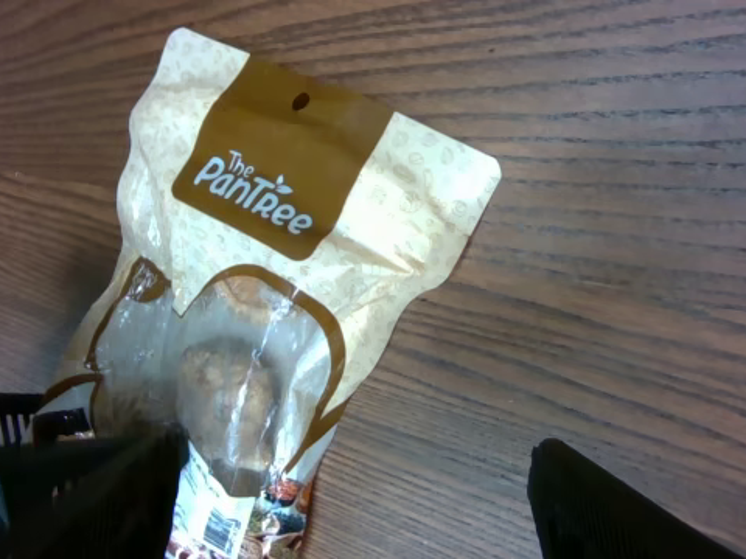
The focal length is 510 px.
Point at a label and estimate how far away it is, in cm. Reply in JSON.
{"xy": [266, 177], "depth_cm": 19.3}
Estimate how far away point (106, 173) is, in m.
0.253
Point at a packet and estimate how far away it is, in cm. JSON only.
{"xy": [302, 201], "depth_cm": 18.7}
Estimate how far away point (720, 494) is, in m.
0.158
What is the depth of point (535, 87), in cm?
16.6
